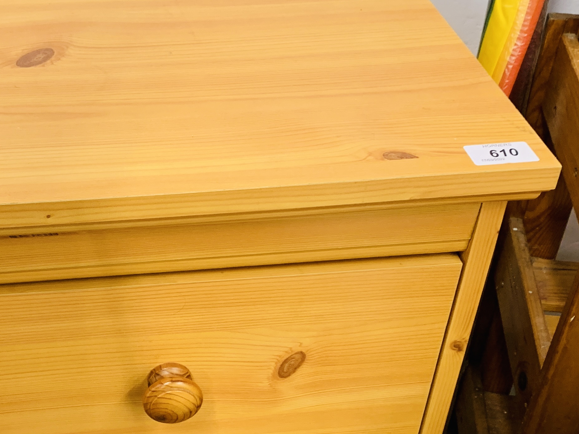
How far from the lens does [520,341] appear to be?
93 centimetres

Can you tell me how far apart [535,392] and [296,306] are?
0.30 meters

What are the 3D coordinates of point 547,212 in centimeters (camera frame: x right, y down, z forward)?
(28, 0, 102)

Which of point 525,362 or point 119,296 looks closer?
point 119,296

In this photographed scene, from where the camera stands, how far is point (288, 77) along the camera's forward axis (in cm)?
66

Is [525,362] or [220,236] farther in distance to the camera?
[525,362]

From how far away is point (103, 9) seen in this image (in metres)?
0.74

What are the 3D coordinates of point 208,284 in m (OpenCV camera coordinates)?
(-0.06, 0.05, 0.60)

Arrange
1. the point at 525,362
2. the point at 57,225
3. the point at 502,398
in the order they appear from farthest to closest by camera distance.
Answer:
1. the point at 502,398
2. the point at 525,362
3. the point at 57,225

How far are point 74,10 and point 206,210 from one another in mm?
288

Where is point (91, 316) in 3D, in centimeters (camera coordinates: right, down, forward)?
(-14, 7, 59)

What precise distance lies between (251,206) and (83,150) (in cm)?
12

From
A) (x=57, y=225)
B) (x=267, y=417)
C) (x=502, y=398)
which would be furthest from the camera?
(x=502, y=398)

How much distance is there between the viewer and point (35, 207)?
51 cm

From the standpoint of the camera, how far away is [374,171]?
563mm

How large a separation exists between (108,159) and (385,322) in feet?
0.79

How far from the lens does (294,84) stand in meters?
0.65

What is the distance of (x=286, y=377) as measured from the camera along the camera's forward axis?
0.66 m

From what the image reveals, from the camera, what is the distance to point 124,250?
0.57m

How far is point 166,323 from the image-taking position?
1.98 feet

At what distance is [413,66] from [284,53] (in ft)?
0.32

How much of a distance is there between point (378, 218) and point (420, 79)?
13cm

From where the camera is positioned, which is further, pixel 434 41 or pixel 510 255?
pixel 510 255
